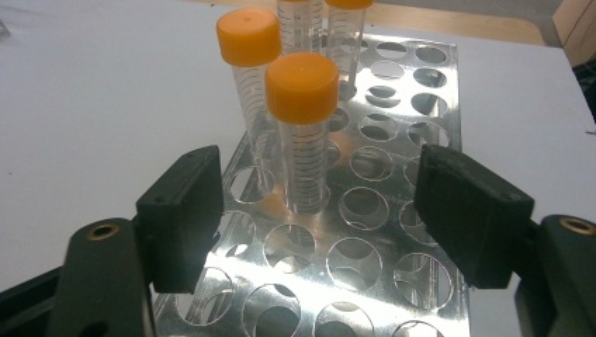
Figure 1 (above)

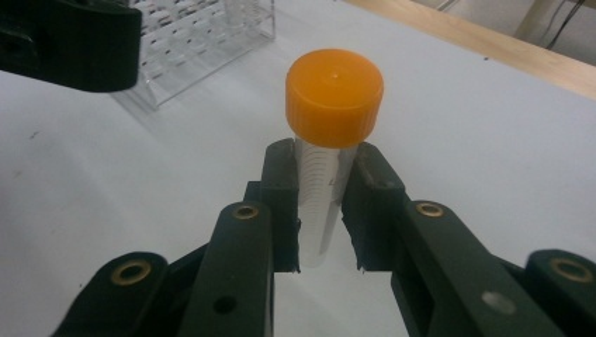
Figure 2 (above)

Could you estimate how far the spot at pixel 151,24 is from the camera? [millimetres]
245 millimeters
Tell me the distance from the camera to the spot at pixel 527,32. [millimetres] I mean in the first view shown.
372 millimeters
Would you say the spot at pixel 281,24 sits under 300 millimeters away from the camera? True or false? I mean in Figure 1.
true
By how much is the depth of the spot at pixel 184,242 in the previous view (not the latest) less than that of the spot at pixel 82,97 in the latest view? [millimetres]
215 millimeters
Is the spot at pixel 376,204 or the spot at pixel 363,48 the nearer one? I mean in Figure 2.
the spot at pixel 376,204
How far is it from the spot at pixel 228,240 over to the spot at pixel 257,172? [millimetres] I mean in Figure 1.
33 millimeters
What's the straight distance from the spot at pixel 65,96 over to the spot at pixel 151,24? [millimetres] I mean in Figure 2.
122 millimeters
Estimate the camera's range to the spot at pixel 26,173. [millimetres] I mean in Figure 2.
237 millimeters
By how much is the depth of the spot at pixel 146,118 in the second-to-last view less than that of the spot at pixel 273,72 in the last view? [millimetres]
48 millimeters
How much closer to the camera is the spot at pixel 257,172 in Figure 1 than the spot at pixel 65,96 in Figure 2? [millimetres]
156 millimeters
